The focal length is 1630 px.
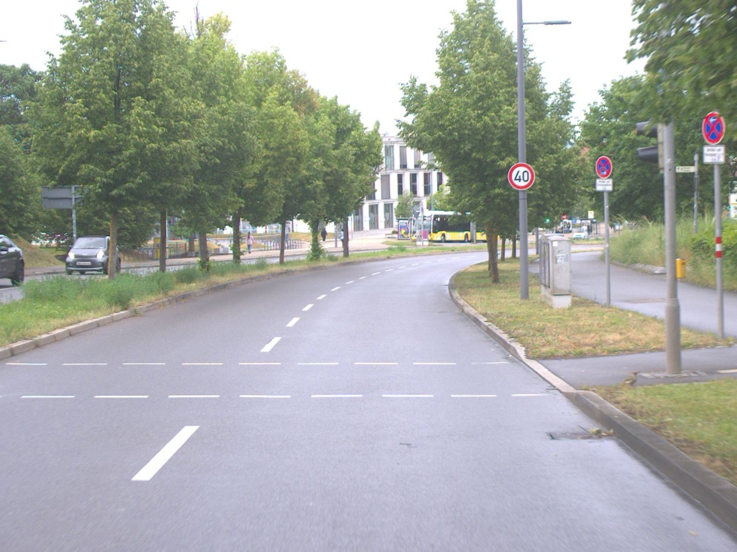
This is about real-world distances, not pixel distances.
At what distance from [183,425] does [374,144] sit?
66873mm

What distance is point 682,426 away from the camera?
40.9ft

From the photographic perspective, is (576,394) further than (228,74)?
No

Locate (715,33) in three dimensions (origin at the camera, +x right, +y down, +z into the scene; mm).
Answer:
(2240, -1558, 10484)

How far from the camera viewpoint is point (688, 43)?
1015 cm

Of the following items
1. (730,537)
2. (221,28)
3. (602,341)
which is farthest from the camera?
(221,28)

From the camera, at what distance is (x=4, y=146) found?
7060 cm

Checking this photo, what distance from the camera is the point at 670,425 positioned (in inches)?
489

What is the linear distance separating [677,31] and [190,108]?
93.3 ft

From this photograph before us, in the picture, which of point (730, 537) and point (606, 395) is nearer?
point (730, 537)

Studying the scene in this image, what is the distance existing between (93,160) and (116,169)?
176 cm

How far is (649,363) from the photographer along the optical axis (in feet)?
62.5

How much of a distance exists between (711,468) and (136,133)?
28828mm

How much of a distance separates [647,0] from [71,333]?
15.6 metres

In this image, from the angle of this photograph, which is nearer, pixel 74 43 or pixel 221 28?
pixel 74 43

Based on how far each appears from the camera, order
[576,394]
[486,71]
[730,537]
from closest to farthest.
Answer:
[730,537], [576,394], [486,71]

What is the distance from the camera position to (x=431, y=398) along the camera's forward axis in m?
15.8

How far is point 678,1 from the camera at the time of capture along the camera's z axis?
950cm

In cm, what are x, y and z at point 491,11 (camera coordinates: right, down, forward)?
(341, -732, 4516)

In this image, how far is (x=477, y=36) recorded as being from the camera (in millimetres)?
44677

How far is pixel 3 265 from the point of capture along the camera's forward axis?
4838 centimetres

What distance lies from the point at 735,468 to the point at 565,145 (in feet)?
112

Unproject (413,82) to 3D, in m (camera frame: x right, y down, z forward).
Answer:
(1.26, -5.42, 45.94)
